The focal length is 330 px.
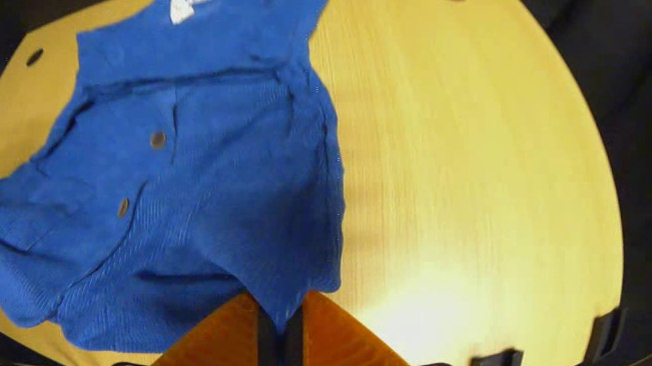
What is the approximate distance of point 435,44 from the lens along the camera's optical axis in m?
0.371

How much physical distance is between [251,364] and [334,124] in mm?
281

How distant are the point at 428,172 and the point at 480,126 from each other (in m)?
0.095

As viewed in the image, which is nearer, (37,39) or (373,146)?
(373,146)

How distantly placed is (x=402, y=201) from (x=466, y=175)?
0.077 m

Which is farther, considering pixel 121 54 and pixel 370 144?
pixel 121 54

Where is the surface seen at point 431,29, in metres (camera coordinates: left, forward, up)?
(-0.156, 0.380, 0.232)

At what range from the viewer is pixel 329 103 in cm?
33.5

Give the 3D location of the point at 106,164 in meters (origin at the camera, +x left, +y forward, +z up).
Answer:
(0.273, 0.334, 0.024)

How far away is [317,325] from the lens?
0.105 meters

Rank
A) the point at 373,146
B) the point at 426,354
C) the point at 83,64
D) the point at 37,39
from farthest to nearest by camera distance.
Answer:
the point at 37,39 > the point at 83,64 > the point at 373,146 > the point at 426,354

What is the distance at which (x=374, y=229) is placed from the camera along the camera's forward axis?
0.978 feet

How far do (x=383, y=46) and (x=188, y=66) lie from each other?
0.259 metres

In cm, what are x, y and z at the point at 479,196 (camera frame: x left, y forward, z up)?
(-15.8, 30.2, -1.7)

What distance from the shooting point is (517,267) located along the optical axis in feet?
0.918

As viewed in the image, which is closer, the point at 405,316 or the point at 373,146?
the point at 405,316

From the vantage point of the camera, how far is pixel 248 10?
0.398 meters

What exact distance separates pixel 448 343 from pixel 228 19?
53.0cm

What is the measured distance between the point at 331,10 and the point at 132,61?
30.9 cm

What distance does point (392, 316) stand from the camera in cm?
26.9

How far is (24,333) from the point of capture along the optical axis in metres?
0.255

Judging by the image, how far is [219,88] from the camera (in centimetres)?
35.9

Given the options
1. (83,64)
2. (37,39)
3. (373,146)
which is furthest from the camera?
(37,39)
